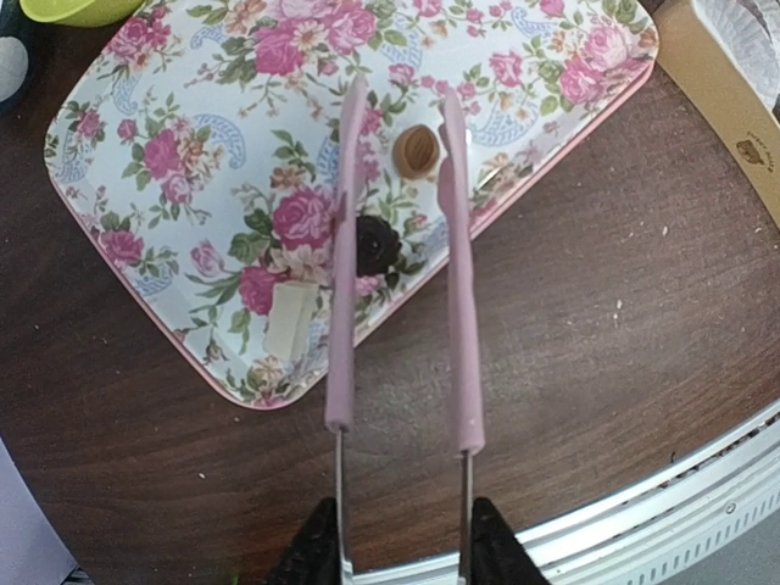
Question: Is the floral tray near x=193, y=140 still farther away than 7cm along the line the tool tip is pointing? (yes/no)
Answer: yes

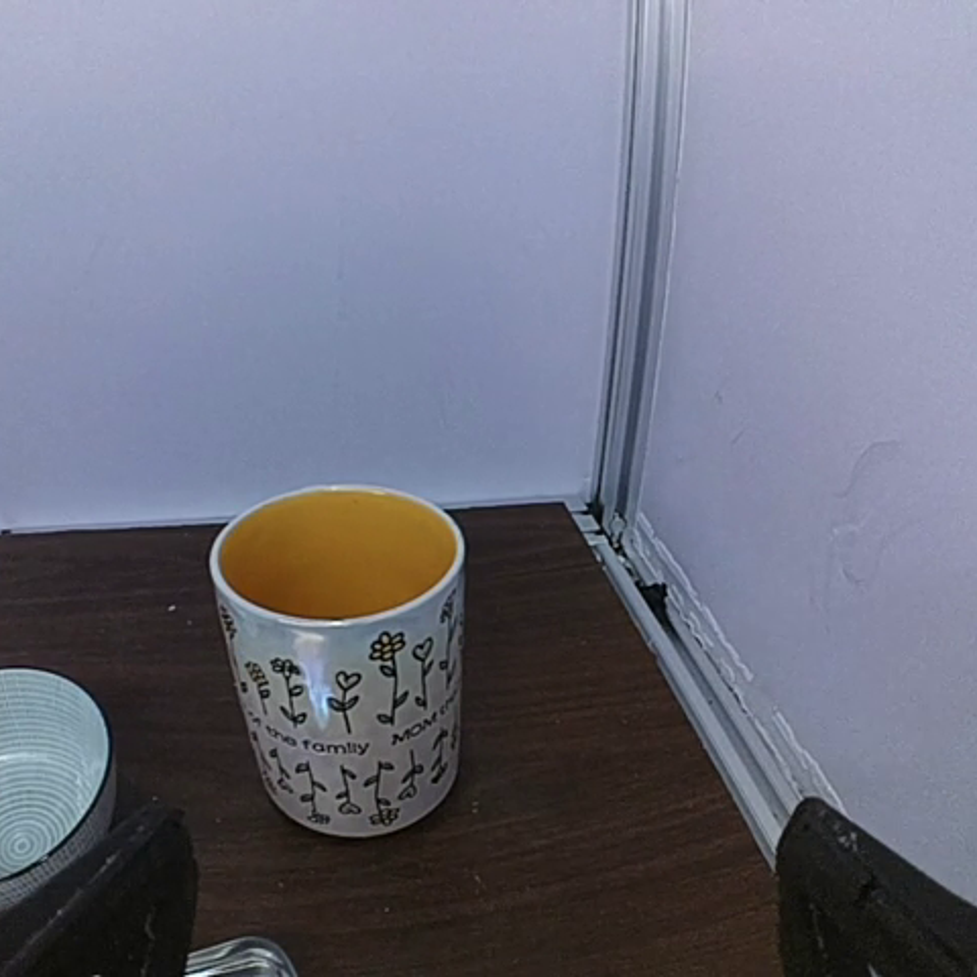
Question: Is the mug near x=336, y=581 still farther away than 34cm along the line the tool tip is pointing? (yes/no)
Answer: no

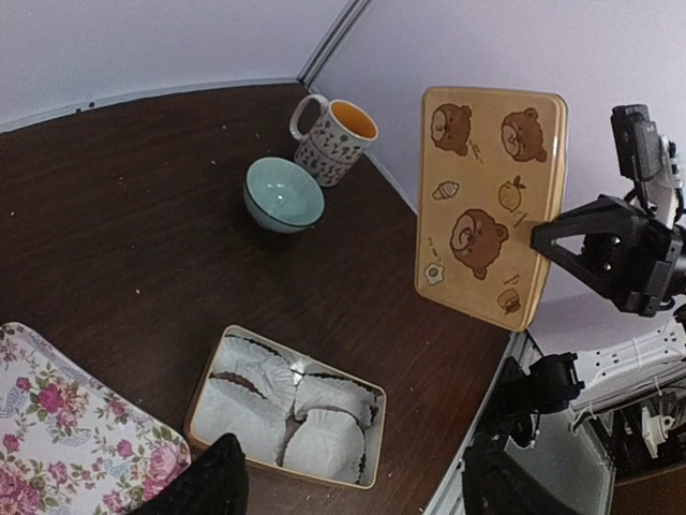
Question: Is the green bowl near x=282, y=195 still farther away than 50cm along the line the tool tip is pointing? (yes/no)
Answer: no

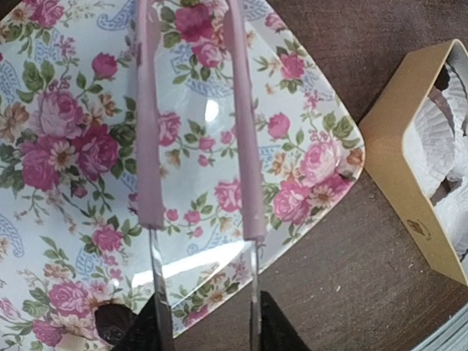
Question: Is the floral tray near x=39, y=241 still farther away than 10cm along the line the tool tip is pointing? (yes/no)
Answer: no

